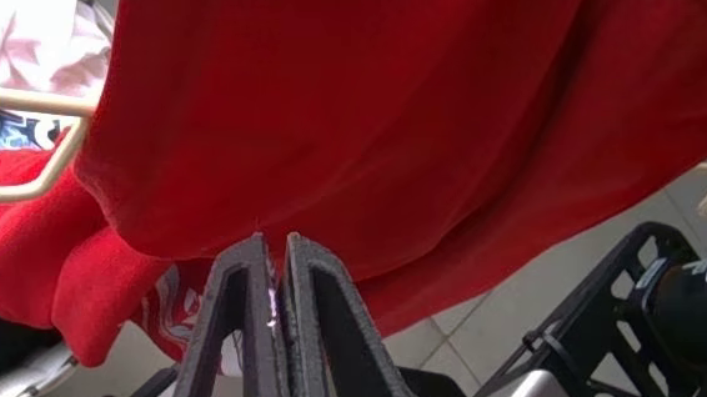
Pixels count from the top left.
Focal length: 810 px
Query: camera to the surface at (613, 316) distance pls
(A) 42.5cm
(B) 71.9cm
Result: (B)
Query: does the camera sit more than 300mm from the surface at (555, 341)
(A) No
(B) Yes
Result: (B)
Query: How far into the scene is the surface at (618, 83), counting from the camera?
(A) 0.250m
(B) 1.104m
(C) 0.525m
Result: (A)
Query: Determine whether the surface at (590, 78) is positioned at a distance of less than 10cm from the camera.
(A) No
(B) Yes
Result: (A)
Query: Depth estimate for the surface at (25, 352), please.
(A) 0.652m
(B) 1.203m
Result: (A)
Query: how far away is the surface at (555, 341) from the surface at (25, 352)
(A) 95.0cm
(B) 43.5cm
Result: (B)
